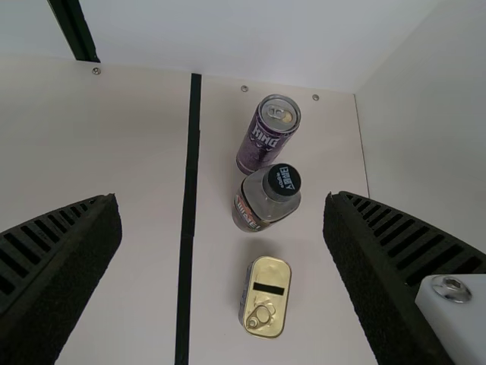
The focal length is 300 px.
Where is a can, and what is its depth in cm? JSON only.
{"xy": [276, 121], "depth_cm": 36.3}
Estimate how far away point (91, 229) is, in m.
0.089
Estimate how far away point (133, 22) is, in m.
0.435
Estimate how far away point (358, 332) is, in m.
0.449
